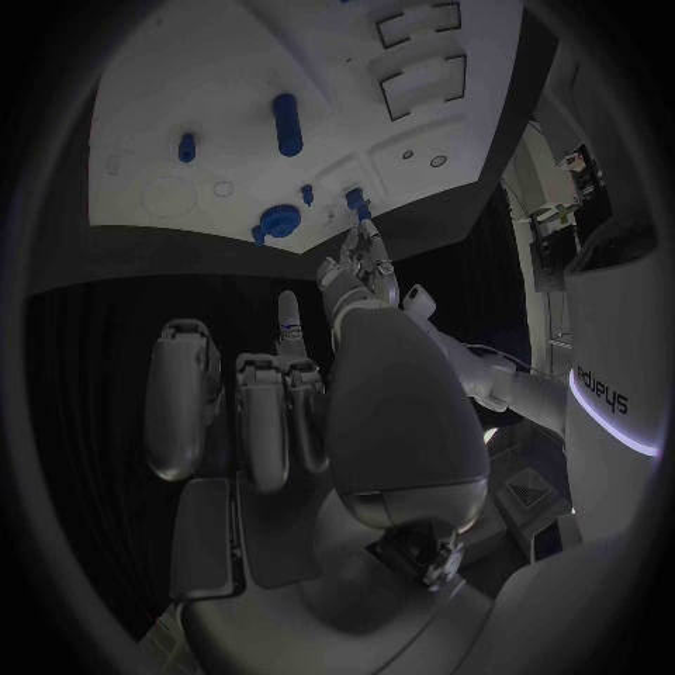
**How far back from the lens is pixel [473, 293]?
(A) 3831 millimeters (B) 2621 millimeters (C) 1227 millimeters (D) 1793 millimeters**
(C)

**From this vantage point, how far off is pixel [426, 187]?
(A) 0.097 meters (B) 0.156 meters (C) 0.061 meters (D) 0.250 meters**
(D)

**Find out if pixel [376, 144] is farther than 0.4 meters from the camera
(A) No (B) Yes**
(A)

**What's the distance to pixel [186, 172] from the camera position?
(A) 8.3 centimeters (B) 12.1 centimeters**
(B)

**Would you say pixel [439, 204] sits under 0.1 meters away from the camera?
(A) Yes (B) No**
(B)

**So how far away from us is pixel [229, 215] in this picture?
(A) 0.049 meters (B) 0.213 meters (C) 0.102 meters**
(B)

